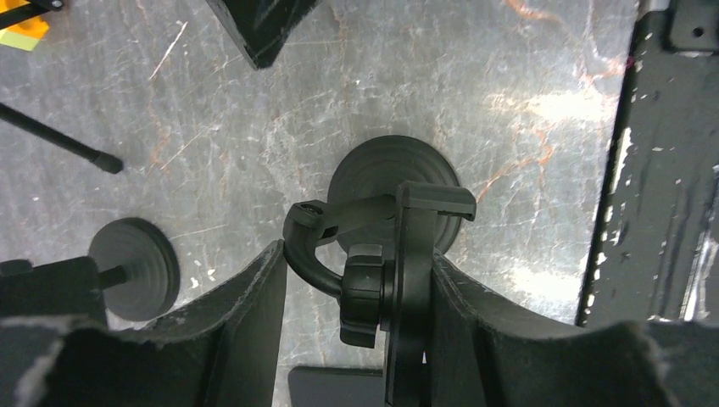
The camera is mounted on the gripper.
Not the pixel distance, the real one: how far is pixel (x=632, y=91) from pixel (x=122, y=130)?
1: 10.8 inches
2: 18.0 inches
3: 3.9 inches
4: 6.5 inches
2: 18.0 inches

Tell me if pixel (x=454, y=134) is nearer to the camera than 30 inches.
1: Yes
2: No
1: Yes

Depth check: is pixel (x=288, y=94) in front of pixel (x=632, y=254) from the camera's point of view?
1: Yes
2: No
2: No

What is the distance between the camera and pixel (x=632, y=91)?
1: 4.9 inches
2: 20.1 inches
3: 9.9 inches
3: 9.9 inches

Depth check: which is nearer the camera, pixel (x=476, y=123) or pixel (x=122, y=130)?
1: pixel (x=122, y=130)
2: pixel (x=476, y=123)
2: pixel (x=476, y=123)

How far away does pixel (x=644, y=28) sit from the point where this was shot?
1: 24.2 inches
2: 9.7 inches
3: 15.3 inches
2: 9.7 inches

